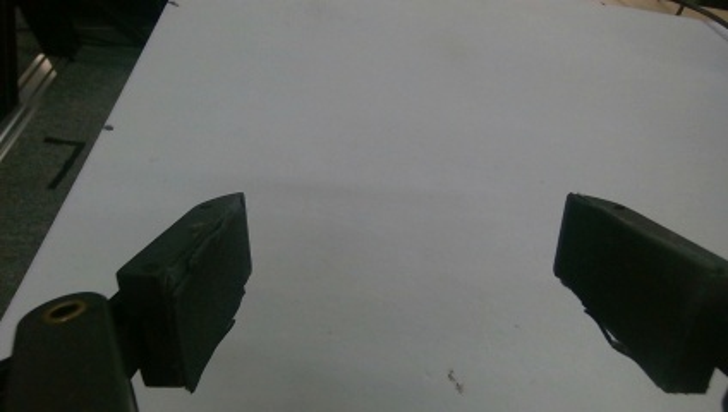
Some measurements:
Given 36 cm, is pixel (x=354, y=182) nearer the camera than that? Yes
How far is pixel (x=493, y=74) from where the picture was taken? Round it. About 28 cm
Give the 3D distance separating pixel (x=493, y=74) and pixel (x=529, y=213). Round it. About 13 cm
Ranking pixel (x=529, y=213) and pixel (x=69, y=261) by distance from the camera, which comes out farther? Pixel (x=529, y=213)
In terms of distance from the camera, does pixel (x=83, y=268) exceed pixel (x=438, y=69)? No
